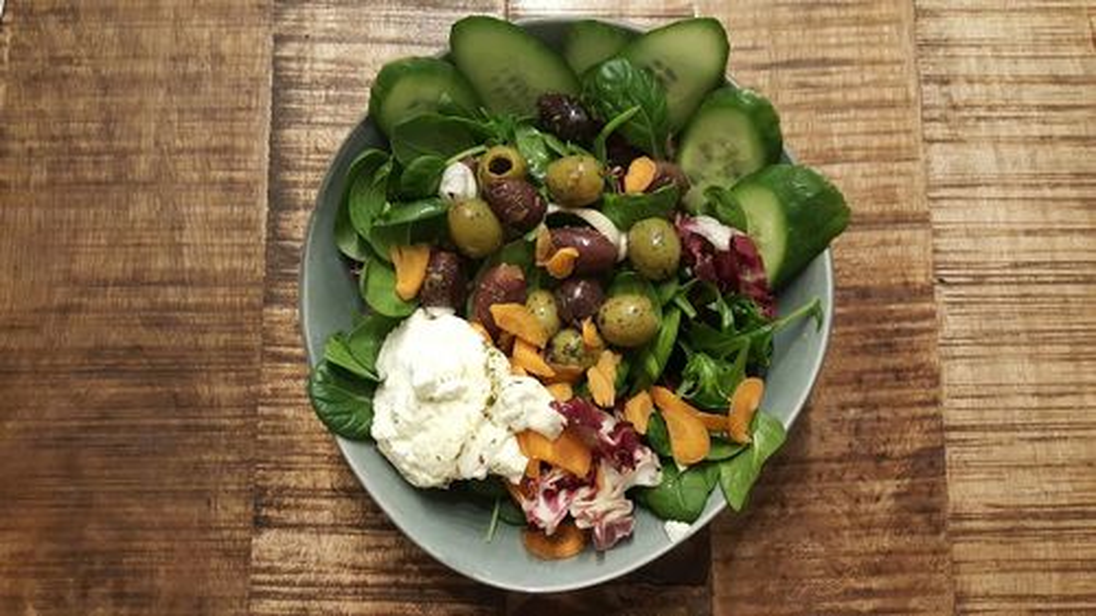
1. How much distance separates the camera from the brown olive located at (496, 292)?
75.3 centimeters
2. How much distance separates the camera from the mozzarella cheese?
74.9 centimeters
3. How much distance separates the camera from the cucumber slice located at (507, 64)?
77.6 centimeters
